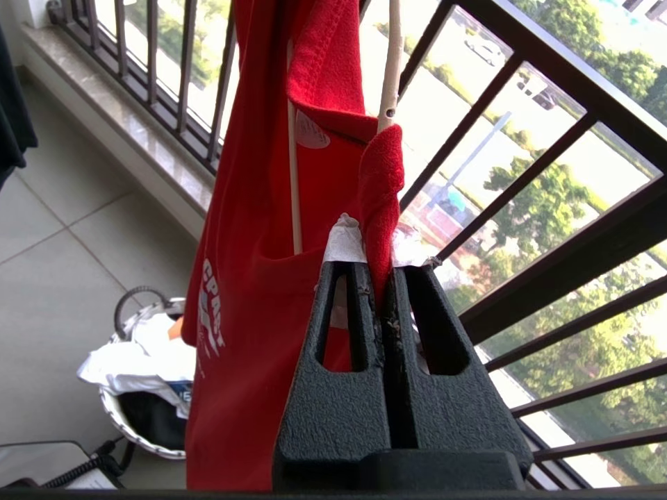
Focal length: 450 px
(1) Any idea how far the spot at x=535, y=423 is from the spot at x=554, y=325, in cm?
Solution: 27.6 cm
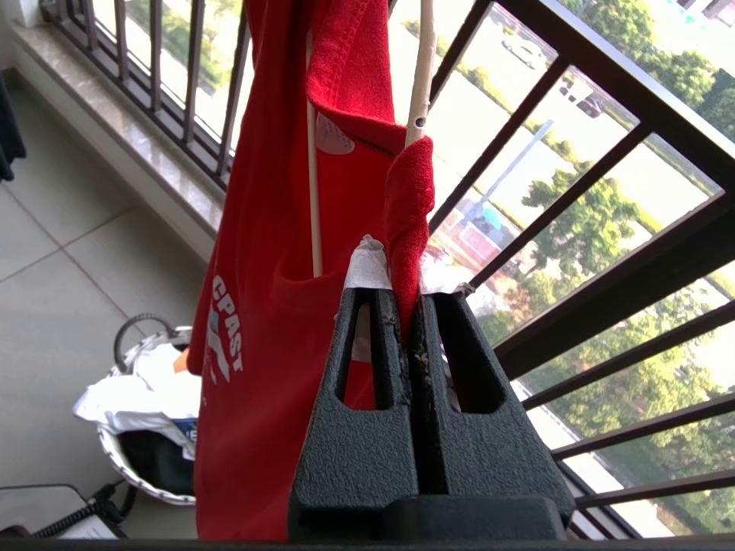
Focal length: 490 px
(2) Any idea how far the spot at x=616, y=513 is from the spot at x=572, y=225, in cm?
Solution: 57.4 cm
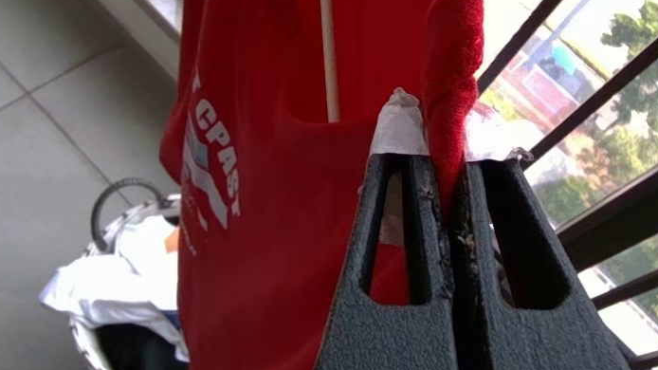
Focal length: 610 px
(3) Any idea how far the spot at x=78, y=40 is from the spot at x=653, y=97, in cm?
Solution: 124.6 cm
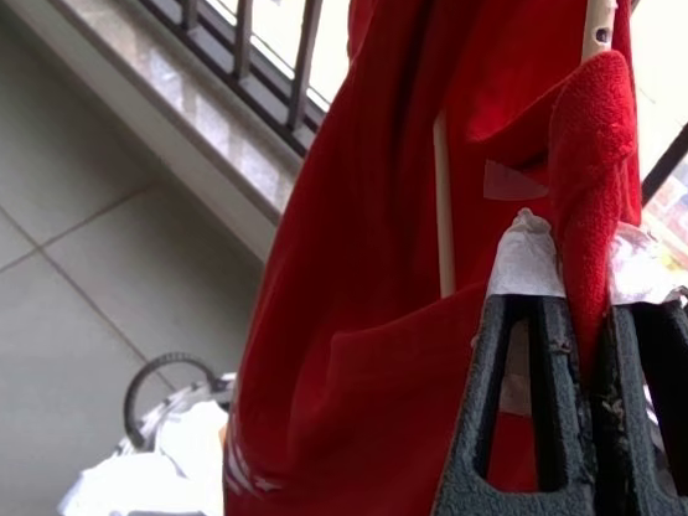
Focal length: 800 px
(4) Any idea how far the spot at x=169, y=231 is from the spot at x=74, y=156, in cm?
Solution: 24.0 cm
